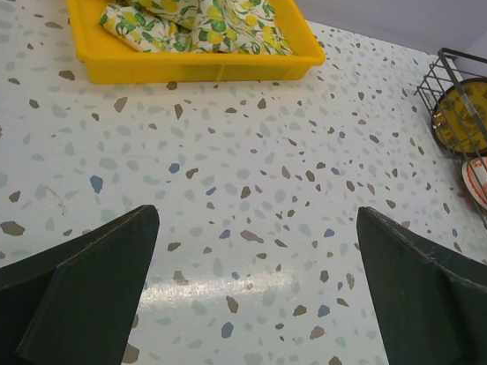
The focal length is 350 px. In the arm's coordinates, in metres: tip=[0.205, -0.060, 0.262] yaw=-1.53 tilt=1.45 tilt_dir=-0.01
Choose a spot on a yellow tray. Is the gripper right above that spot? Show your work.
Yellow tray: at (114, 64)
Going straight down, the gripper lands at: (165, 312)
Error right in the picture ≈ -0.112 m
Error up in the picture ≈ 0.258 m
Picture right, in the arm's axes = (cos(yaw), sin(yaw)) = (cos(-1.53), sin(-1.53)) = (0.041, -0.999)
Picture up, in the arm's axes = (-sin(yaw), cos(yaw)) = (0.999, 0.041)
Move = error right · picture right + error up · picture up = -0.112 · (0.041, -0.999) + 0.258 · (0.999, 0.041) = (0.253, 0.122) m
New position = tip + move = (0.205, -0.060) + (0.253, 0.122) = (0.458, 0.062) m
Length of the move = √(0.253² + 0.122²) = 0.281 m
Lined up (within 0.02 m)? 0.281 ≥ 0.02, so no
